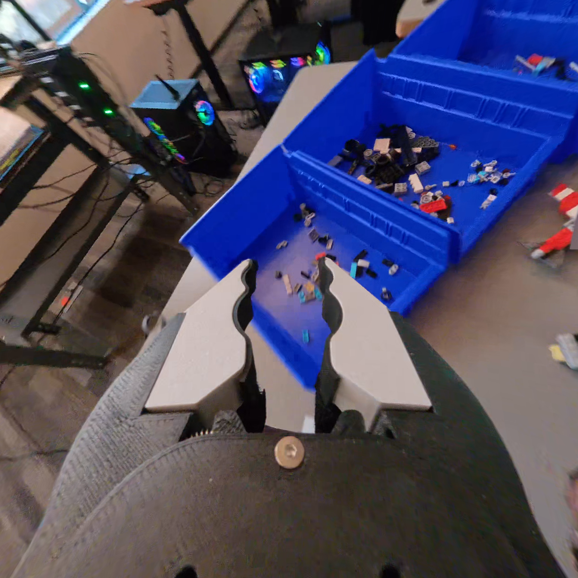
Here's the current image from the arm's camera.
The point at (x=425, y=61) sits 13.4 in from the camera.
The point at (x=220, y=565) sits 1.5 in from the camera.
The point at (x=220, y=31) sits 99.0 in from the camera.
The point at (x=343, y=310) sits 3.7 in from the camera.
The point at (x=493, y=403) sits 10.5 in from the camera.
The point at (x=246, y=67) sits 54.5 in from the camera.
